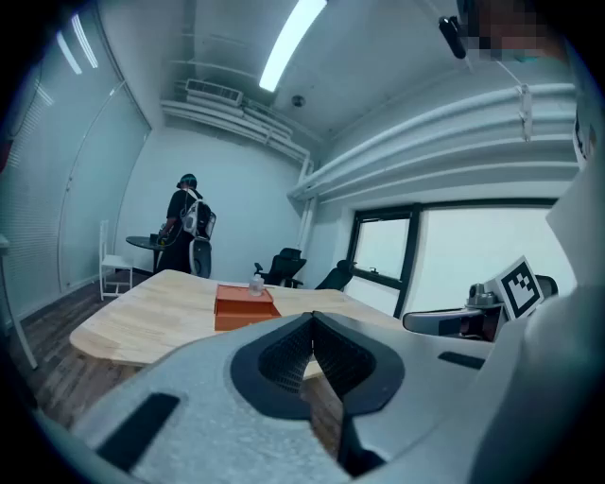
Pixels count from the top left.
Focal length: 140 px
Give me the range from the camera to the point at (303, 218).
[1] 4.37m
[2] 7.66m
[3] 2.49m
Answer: 3
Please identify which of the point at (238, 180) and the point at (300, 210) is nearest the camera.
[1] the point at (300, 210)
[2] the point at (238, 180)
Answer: 2
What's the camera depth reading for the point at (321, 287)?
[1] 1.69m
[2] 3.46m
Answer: 1
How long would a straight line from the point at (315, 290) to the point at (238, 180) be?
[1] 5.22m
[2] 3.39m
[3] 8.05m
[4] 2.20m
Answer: 4
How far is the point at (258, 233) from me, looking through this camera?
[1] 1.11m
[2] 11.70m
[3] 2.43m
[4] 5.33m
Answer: 3
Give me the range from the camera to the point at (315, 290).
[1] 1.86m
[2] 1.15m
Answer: 2
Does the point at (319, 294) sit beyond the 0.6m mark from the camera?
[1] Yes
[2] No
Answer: 1
